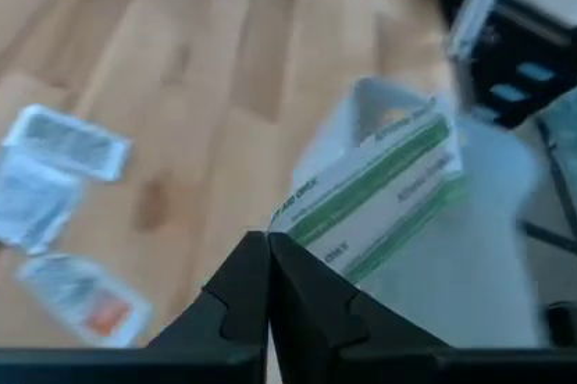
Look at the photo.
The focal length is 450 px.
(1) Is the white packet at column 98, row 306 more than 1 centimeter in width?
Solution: Yes.
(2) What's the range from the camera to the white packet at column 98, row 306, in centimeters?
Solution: 22.4 centimeters.
